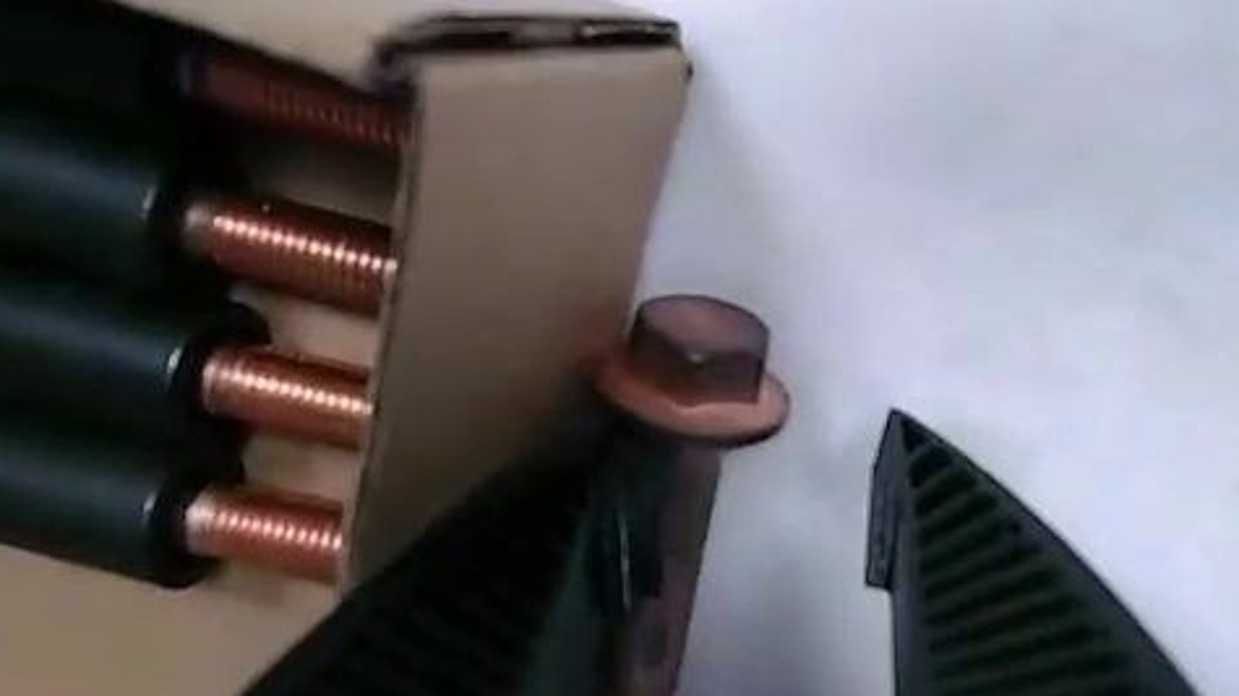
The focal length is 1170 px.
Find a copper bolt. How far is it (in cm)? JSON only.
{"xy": [314, 251], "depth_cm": 13.6}
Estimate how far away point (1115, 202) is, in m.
0.120
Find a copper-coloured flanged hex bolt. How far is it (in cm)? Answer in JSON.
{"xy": [692, 379], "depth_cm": 11.4}
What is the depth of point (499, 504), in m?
0.115
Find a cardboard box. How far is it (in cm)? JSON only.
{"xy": [43, 679], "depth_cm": 17.8}
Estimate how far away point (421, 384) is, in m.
0.100
